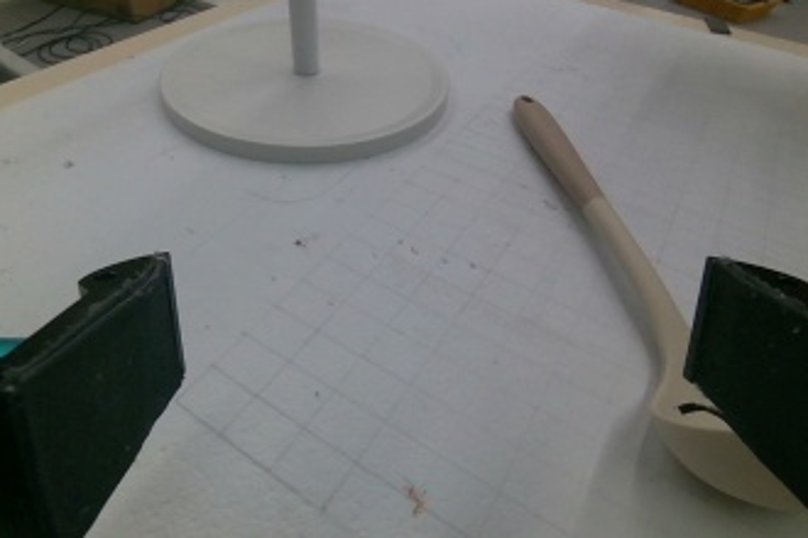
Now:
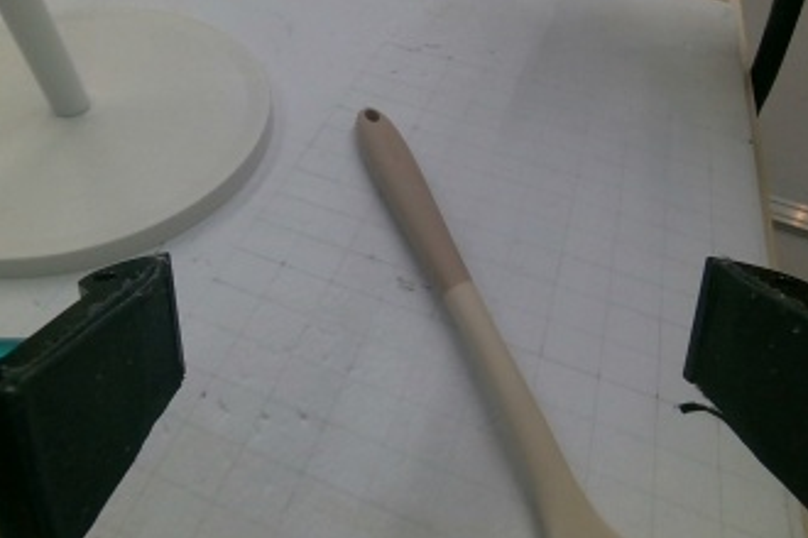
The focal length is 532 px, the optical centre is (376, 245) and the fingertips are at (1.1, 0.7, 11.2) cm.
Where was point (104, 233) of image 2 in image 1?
[330, 140]
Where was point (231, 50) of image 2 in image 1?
[418, 51]
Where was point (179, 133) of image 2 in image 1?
[382, 94]
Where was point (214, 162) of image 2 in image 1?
[408, 112]
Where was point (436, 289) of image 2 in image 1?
[574, 208]
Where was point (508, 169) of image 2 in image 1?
[634, 150]
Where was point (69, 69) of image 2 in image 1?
[314, 42]
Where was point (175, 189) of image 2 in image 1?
[380, 123]
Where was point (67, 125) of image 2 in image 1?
[301, 81]
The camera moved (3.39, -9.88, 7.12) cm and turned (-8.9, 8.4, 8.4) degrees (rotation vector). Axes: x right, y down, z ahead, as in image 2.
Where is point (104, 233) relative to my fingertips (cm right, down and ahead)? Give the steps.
Match in image 1: (330, 140)
Lens distortion: small
Without the rotation = (330, 140) rotated by (8.9, -8.4, -8.4) degrees = (224, 61)
Shift in y = 61 - 233 = -172 px
Pixels from centre = 61 - 245 = -184 px
Depth = (focal length * move down - pixels from centre * move ahead) / shift = (532 * (-9.88) - (-184) * 7.12) / (-172) = (-5256.16 - (-1310.08)) / (-172) = -3946.08 / (-172) = 22.9 cm
Right of the camera = (x - centre x) * depth / focal length = (104 - 376) * 22.9 / 532 = -11.7 cm
Down from the camera = (y - centre y) * depth / focal length = (233 - 245) * 22.9 / 532 = -0.5 cm
Offset = (right, down, depth) - fingertips = (-11.7, -0.5, 22.9) - (1.1, 0.7, 11.2) = (-12.8, -1.2, 11.7) cm
Between the fingers? no
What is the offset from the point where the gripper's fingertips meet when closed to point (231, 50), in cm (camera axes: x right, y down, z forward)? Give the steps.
Match in image 1: (418, 51)
Lens distortion: small
Without the rotation = (418, 51) rotated by (8.9, -8.4, -8.4) degrees = (303, -48)
Shift in y = -48 - 50 = -98 px
Pixels from centre = -48 - 245 = -293 px
Depth = (focal length * move down - pixels from centre * move ahead) / shift = (532 * (-9.88) - (-293) * 7.12) / (-98) = (-5256.16 - (-2086.16)) / (-98) = -3170 / (-98) = 32.3 cm
Right of the camera = (x - centre x) * depth / focal length = (231 - 376) * 32.3 / 532 = -8.8 cm
Down from the camera = (y - centre y) * depth / focal length = (50 - 245) * 32.3 / 532 = -11.8 cm
Offset = (right, down, depth) - fingertips = (-8.8, -11.8, 32.3) - (1.1, 0.7, 11.2) = (-9.9, -12.5, 21.1) cm
Between the fingers? no
